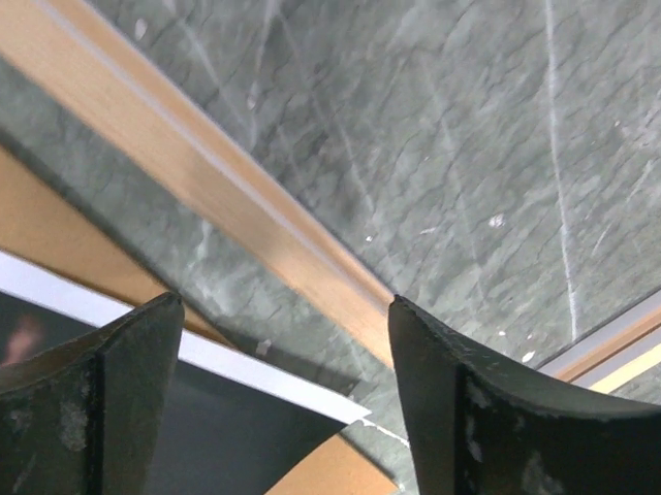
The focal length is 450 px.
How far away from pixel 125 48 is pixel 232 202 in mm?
55

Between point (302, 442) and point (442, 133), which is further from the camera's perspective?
point (302, 442)

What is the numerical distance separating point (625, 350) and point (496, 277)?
102mm

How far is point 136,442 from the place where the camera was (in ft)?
0.35

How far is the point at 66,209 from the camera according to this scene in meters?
0.14

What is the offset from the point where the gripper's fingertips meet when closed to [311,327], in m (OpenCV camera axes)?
(0.007, 0.017, 0.046)

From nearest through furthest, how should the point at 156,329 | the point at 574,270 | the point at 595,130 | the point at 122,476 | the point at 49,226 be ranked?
the point at 122,476
the point at 156,329
the point at 49,226
the point at 595,130
the point at 574,270

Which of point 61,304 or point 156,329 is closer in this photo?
point 156,329

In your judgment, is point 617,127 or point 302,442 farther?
point 302,442

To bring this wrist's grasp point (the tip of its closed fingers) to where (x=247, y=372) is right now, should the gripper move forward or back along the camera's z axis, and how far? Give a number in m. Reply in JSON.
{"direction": "forward", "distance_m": 0.049}

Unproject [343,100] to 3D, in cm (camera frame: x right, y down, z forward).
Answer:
(0.4, -4.8, 14.6)

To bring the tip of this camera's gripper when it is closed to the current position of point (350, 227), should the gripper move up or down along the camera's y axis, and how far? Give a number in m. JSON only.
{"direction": "up", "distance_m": 0.026}

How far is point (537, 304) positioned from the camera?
0.725 feet

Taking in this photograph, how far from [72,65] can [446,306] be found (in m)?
0.17

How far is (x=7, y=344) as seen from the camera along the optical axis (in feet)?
0.53

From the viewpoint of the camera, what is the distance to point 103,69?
117 millimetres

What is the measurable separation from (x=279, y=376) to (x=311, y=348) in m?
0.02

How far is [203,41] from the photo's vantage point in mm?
126

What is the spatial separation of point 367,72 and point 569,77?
2.92 inches

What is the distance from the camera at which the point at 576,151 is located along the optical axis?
7.01 inches

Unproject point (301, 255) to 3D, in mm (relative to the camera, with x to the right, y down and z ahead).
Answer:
(-11, 3, 168)

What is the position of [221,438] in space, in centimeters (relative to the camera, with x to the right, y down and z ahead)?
(-5.4, 9.5, 21.6)

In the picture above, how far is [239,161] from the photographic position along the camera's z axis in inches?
5.72

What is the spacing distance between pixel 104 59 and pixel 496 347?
0.692 feet

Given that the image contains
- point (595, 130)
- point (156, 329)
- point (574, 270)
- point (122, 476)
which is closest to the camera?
point (122, 476)

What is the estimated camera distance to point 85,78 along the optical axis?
117mm

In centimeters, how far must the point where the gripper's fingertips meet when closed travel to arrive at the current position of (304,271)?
2.7
